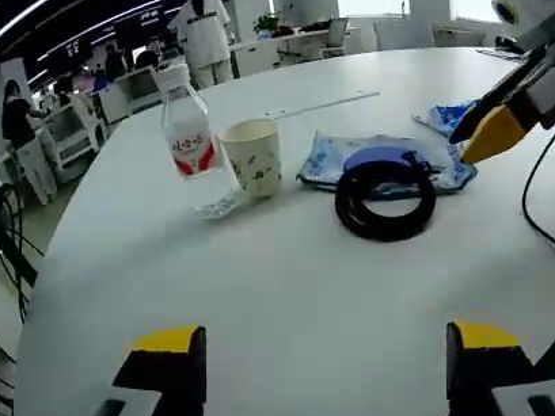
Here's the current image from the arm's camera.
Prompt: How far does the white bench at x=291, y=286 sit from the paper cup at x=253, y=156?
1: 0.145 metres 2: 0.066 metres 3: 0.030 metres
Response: 1

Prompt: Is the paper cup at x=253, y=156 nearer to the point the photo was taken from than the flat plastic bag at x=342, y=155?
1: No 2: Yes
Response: 2

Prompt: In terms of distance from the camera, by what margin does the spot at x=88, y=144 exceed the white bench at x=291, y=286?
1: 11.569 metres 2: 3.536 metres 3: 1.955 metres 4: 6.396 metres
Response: 3

